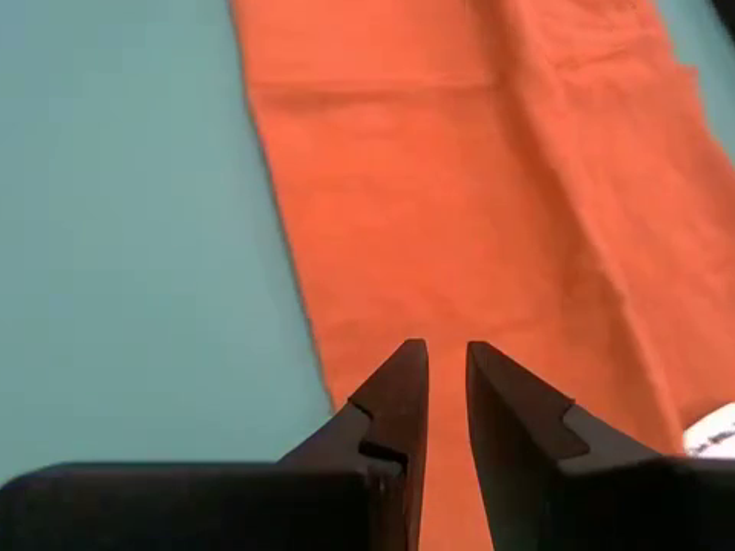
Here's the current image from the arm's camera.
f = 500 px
Please give distance of the point at x=91, y=394 from the point at x=371, y=384. Measure in centimeters. No need to be exact. -> 14
Of the point at x=371, y=384 and the point at x=72, y=136, which has the smaller depth? -> point at x=371, y=384
What's the z-distance of the point at x=181, y=311 from the camera? Measure in centimeters. No need to be exact. -> 20
Which object has the greater depth, the point at x=565, y=407 or the point at x=91, y=394? -> point at x=91, y=394
how far away is the point at x=322, y=98 from the camera in this shot
Measure in centimeters. No need to be exact. -> 24
Tell me the distance between the camera and the point at x=238, y=107. Measure in centimeters. No need to be exact. -> 24
